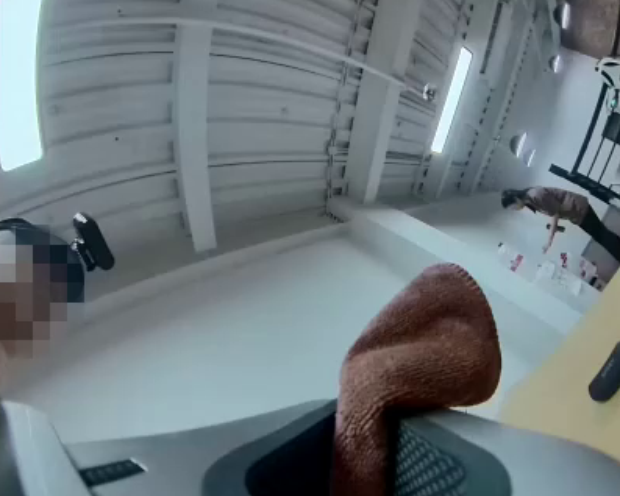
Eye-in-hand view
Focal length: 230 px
Find the difference in distance from the camera, point (392, 198) versus point (280, 253). Measure in feet. No need to be exact. Return JSON.
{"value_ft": 4}

closer one? point (478, 91) / point (228, 102)
Return JSON.
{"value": "point (228, 102)"}

What's the z-distance of point (330, 236) from the camera in feet? No need to be exact. Return JSON.
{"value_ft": 8}

